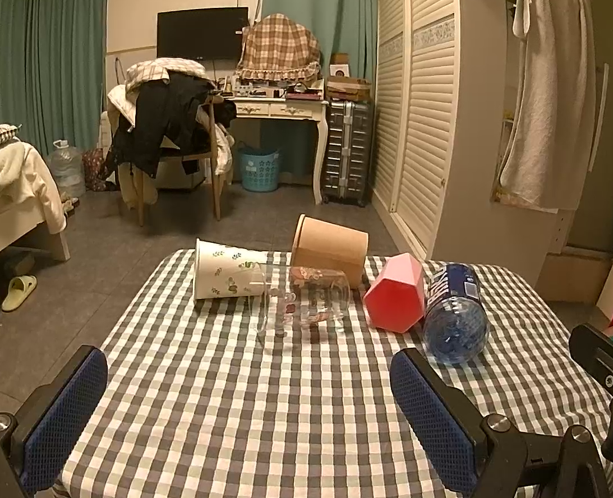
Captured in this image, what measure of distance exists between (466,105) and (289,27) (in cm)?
169.7

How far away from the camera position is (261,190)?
249.1 cm

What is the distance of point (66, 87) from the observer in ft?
7.740

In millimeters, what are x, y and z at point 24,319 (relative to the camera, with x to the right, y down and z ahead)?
(-1021, 265, 939)

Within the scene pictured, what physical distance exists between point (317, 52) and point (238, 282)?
2369 millimetres

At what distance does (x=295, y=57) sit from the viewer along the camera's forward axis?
2180 millimetres

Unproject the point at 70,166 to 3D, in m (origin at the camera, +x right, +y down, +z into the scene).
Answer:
(-1.725, -0.636, 2.080)

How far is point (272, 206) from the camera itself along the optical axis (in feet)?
7.297

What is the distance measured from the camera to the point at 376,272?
47.9 centimetres

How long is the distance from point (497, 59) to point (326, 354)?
119.7 centimetres

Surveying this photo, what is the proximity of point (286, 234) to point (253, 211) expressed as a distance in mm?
372

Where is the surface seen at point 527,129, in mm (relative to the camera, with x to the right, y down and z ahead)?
(838, -431, 1032)

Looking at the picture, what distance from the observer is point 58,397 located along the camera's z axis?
2.61 inches

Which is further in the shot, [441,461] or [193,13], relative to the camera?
[193,13]

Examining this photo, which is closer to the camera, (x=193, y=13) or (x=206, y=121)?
(x=206, y=121)

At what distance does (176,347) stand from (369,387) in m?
0.188

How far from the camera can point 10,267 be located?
3.747 feet

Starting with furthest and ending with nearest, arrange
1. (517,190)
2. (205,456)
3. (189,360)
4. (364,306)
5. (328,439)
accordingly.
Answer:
(517,190) > (364,306) > (189,360) > (328,439) > (205,456)

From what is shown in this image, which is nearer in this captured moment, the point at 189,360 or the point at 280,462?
the point at 280,462

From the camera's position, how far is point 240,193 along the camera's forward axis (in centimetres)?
241.6

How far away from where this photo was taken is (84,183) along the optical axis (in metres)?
2.307

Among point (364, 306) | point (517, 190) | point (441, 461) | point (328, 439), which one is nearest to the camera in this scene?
point (441, 461)

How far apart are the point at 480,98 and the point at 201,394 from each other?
121.9 cm
